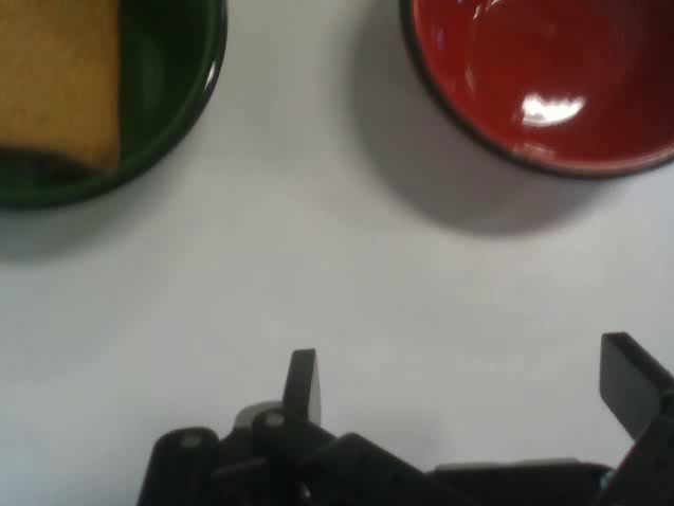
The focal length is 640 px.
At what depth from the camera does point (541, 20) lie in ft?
1.15

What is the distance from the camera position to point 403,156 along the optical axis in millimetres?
347

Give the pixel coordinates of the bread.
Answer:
(58, 77)

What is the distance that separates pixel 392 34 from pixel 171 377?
0.22 metres

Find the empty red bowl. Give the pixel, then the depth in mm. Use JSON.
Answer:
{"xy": [549, 84], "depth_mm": 346}

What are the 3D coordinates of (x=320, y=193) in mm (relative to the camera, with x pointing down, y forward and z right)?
(-32, 343, -9)

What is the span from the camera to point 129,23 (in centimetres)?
34.4

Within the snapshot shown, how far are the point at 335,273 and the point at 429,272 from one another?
0.05m

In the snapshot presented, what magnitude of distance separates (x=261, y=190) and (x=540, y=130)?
15.0 cm

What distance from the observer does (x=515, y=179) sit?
348 mm

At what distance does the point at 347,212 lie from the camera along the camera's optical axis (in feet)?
1.12

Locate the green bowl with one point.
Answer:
[172, 116]

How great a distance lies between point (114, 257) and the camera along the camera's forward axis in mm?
335

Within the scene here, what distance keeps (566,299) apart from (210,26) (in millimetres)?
226

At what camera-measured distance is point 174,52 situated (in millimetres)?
336

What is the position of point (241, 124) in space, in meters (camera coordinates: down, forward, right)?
(-0.070, 0.346, -0.051)

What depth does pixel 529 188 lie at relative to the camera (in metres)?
0.35
